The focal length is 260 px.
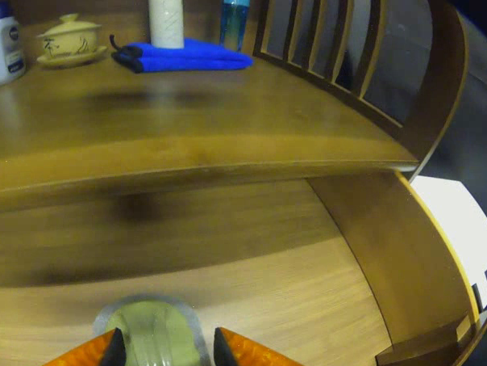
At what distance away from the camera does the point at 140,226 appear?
21.2cm

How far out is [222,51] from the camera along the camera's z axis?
267 mm

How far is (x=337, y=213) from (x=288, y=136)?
0.496ft

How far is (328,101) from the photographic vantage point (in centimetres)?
26.1

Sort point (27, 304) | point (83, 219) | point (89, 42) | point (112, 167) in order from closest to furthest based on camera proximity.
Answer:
point (112, 167)
point (27, 304)
point (83, 219)
point (89, 42)

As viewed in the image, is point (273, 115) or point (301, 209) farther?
point (301, 209)

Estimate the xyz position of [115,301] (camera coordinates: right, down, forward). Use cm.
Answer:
(-8.6, 9.5, 15.0)

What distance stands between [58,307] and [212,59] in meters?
0.300

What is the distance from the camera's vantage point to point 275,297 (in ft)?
0.623

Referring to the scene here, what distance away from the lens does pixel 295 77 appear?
32.8 centimetres

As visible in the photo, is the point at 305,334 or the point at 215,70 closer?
the point at 305,334

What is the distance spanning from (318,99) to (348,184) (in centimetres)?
10.1

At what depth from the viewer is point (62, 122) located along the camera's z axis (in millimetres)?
127

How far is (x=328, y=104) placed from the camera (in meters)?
0.251

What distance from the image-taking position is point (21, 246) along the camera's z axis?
0.522 ft

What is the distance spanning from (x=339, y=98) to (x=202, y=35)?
24.7 cm

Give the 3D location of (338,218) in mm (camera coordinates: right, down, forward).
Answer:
(106, 39, 275)
